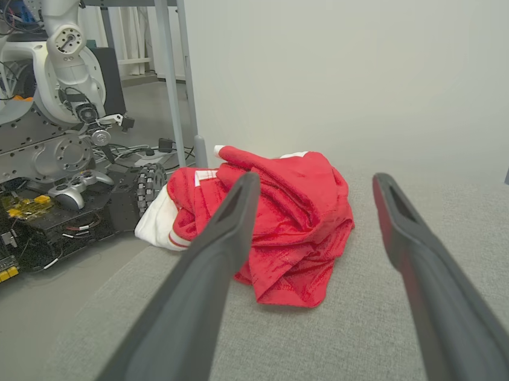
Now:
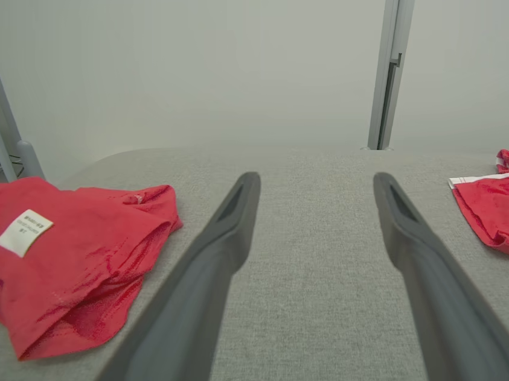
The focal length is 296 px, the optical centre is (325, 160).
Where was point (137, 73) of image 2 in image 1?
[296, 90]
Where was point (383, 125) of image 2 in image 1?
out of view
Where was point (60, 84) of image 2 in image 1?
[236, 94]
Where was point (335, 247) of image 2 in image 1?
[504, 277]
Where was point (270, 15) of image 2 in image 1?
[422, 45]
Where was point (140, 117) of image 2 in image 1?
[291, 127]
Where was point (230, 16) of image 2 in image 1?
[384, 45]
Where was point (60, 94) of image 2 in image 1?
[234, 102]
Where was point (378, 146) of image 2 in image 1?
out of view
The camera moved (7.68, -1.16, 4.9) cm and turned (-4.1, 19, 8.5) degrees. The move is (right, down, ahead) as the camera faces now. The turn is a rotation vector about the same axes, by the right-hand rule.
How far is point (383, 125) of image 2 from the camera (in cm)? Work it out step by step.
Match in image 1: out of view, so can't triangulate
Estimated depth ≈ 84.5 cm
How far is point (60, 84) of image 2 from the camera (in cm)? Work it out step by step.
Match in image 1: (236, 94)
Lens distortion: too large to triangulate
Estimated depth ≈ 73.3 cm
